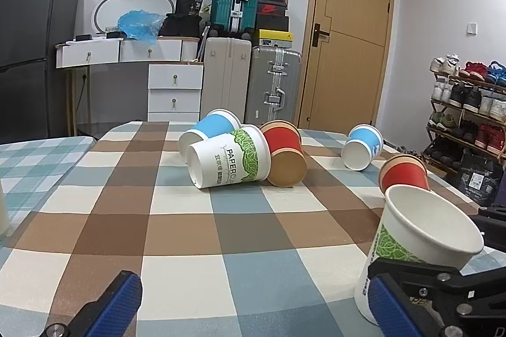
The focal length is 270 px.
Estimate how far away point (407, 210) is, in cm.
17.4
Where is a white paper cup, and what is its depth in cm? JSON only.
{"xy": [233, 157], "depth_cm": 30.7}
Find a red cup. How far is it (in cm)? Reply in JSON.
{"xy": [402, 169], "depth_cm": 30.8}
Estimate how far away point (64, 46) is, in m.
1.202
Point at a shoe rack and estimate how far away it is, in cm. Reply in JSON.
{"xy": [463, 113], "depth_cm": 136.8}
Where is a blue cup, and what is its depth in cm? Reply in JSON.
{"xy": [220, 121], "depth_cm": 39.2}
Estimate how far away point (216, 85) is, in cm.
163.6
